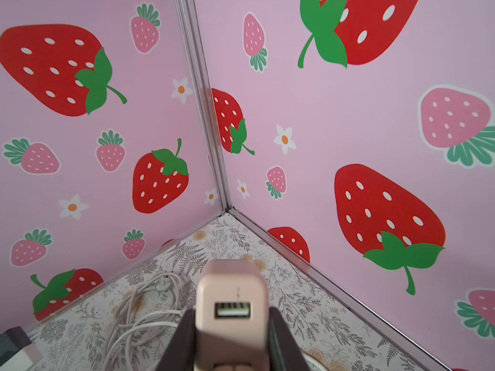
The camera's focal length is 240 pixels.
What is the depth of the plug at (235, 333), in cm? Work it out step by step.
Real size ≈ 2.4 cm
Opposite edges: (196, 333), (267, 333)
Size in pixels = 267 - 196 = 71 px
Depth = focal length × real size / size in pixels = 240 × 2.4 / 71 = 8.1 cm
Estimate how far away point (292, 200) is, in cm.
57.6
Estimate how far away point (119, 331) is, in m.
0.53
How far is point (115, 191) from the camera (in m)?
0.64
